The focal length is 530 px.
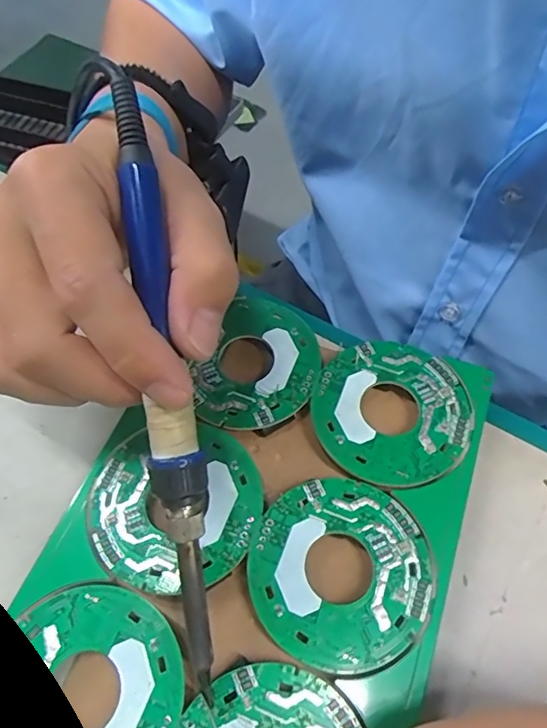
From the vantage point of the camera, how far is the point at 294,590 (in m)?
0.198

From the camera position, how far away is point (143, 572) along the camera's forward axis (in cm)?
20.2

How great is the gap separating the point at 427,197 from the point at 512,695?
0.784 feet

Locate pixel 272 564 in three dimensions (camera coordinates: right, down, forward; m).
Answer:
(0.000, 0.077, 0.203)

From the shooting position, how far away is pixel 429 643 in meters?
0.189

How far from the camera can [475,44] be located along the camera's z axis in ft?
0.713

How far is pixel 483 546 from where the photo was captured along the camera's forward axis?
217 millimetres

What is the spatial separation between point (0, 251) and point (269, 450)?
0.133 metres

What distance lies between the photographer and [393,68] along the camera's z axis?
25.4 centimetres

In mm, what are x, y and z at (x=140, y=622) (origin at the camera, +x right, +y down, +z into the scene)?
(-49, 95, 193)

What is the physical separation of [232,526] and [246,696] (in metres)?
0.058

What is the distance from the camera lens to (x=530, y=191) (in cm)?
25.0

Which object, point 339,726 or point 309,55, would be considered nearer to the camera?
point 339,726

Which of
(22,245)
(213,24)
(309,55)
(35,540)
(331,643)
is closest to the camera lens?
(22,245)

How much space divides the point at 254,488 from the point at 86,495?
7.0cm

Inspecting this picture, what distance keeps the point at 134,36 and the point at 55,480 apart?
0.895ft

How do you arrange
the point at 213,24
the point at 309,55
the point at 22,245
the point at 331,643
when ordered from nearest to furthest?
1. the point at 22,245
2. the point at 331,643
3. the point at 309,55
4. the point at 213,24

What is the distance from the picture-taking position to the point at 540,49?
204 mm

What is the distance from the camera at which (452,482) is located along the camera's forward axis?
8.57 inches

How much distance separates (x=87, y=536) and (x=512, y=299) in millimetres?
248

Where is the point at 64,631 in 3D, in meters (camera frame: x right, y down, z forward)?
(-0.076, 0.098, 0.192)

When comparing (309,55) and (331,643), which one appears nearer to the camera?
(331,643)

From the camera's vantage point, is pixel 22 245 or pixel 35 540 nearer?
pixel 22 245
